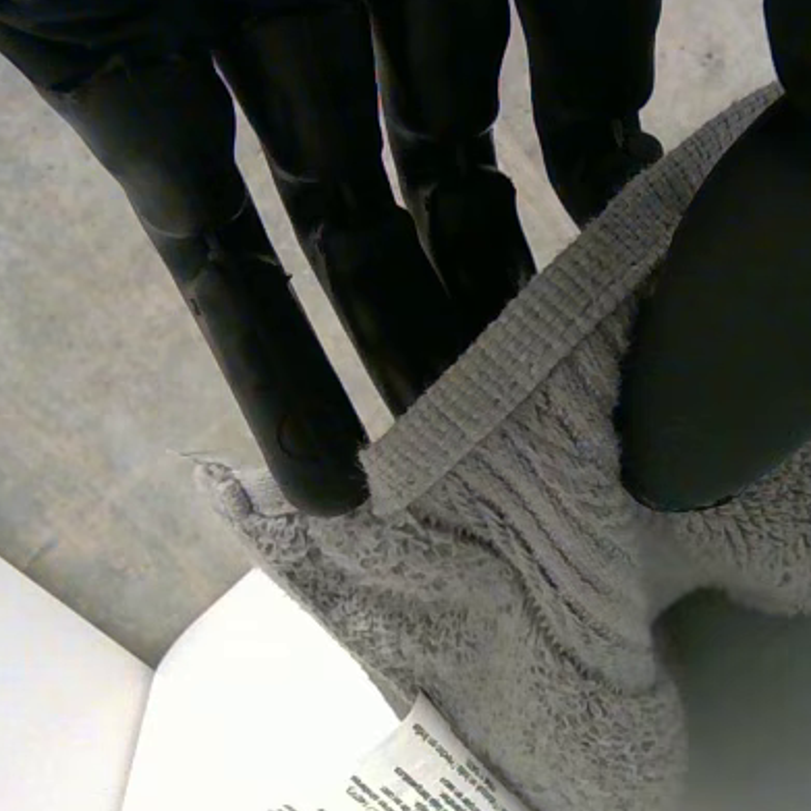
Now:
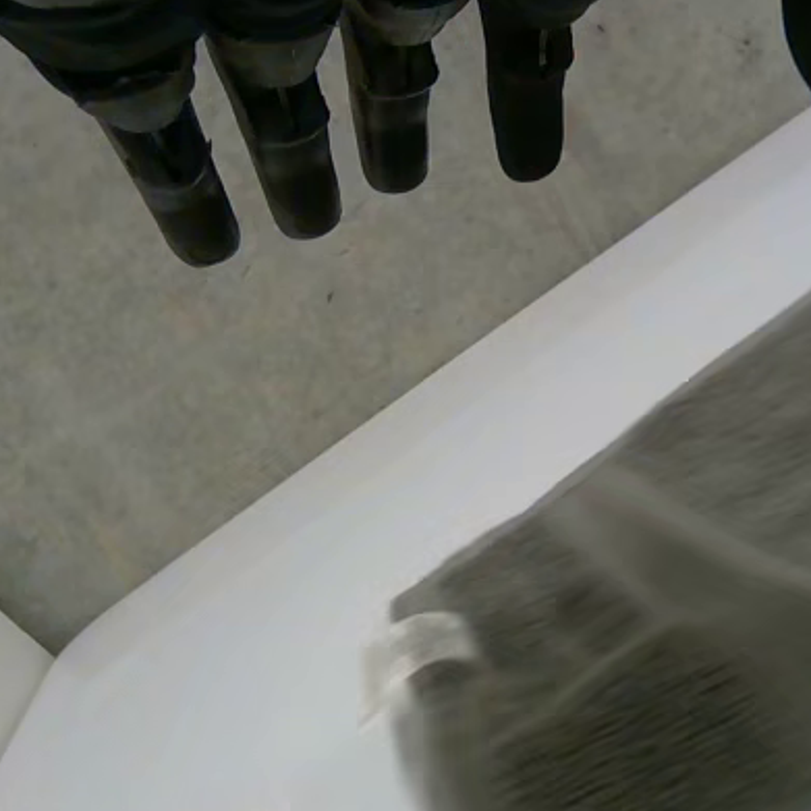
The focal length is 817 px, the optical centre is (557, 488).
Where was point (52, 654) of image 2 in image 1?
[151, 665]
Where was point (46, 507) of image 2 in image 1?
[131, 538]
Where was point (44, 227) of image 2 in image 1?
[107, 294]
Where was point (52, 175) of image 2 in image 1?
[110, 248]
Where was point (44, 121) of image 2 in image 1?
[99, 202]
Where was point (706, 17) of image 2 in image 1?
[671, 37]
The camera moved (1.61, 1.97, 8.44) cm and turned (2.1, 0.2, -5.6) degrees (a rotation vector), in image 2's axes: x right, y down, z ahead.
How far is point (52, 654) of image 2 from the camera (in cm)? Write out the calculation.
Same point in image 1: (151, 665)
Lens distortion: small
Without the rotation = (151, 665) rotated by (-2.1, -0.2, 5.6) degrees = (127, 656)
Disparity in x = 127 - 52 = 75 px
Pixels from centre = 127 - 557 = -430 px
Depth = (focal length * move right - pixels from centre * move ahead) / disparity = (817 * 1.61 - (-430) * 8.44) / 75 = (1315.37 - (-3629.2)) / 75 = 4944.57 / 75 = 65.9 cm
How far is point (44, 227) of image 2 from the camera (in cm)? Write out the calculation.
Same point in image 1: (107, 294)
Lens distortion: small
Without the rotation = (107, 294) rotated by (-2.1, -0.2, 5.6) degrees = (127, 282)
Disparity in x = 127 - 44 = 83 px
Pixels from centre = 127 - 557 = -430 px
Depth = (focal length * move right - pixels from centre * move ahead) / disparity = (817 * 1.61 - (-430) * 8.44) / 83 = (1315.37 - (-3629.2)) / 83 = 4944.57 / 83 = 59.6 cm
